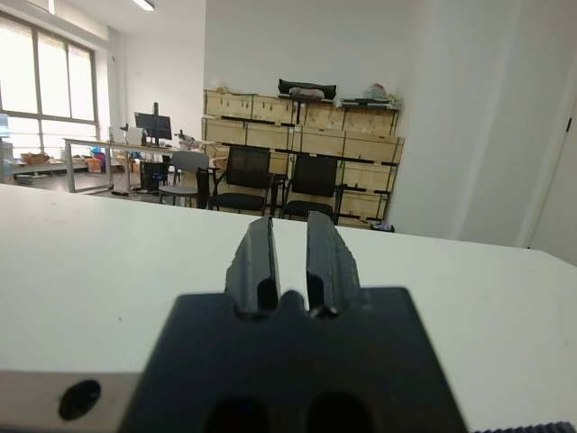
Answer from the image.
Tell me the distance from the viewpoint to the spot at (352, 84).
2.92 m
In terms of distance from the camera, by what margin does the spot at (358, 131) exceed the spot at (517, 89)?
0.78 m
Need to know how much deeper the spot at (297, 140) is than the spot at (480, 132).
0.56 m
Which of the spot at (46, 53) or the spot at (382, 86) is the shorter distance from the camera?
the spot at (382, 86)
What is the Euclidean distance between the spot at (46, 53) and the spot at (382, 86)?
4.81 m
